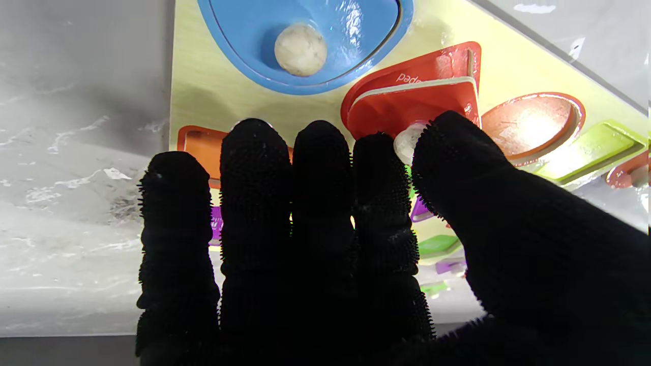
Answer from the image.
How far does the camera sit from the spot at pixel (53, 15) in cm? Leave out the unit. 7.1
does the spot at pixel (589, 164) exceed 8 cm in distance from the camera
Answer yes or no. yes
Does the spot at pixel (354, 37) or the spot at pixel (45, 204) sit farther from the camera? spot at pixel (45, 204)
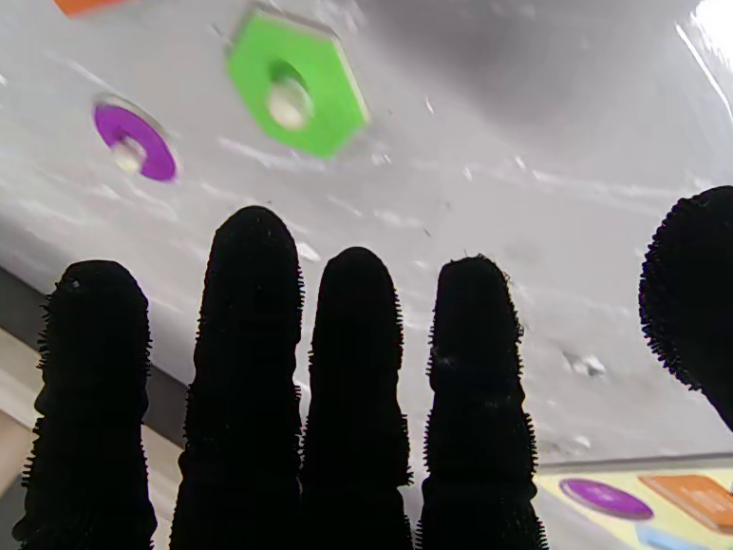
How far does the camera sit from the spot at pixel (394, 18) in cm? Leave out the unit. 13.5
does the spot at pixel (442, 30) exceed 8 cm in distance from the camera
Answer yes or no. yes
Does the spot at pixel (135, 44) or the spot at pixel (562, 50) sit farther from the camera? spot at pixel (135, 44)
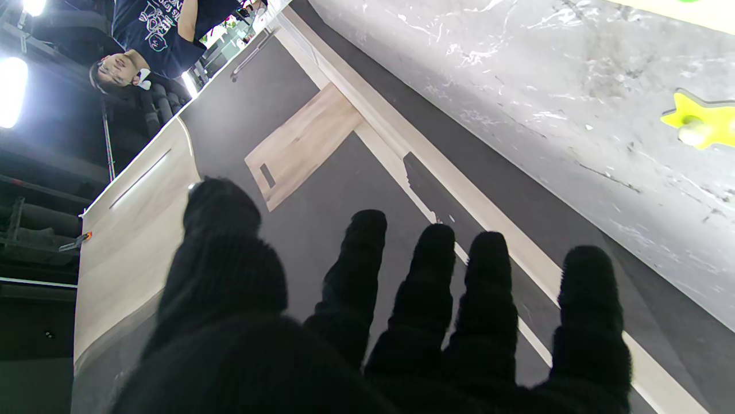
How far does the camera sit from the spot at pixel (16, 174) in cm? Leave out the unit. 151.5
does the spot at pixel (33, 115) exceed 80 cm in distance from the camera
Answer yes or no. yes
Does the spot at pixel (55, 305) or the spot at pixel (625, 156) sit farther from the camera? spot at pixel (55, 305)
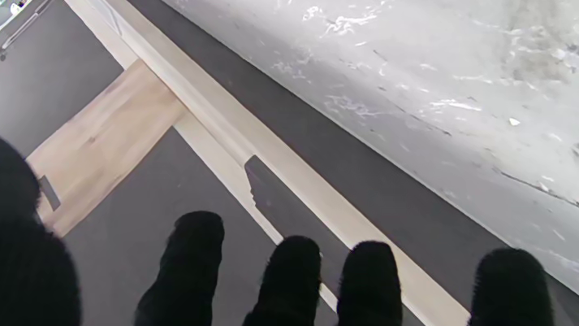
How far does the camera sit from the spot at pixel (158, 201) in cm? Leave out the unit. 61.8
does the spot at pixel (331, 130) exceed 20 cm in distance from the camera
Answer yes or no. yes
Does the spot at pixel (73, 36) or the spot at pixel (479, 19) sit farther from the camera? spot at pixel (73, 36)
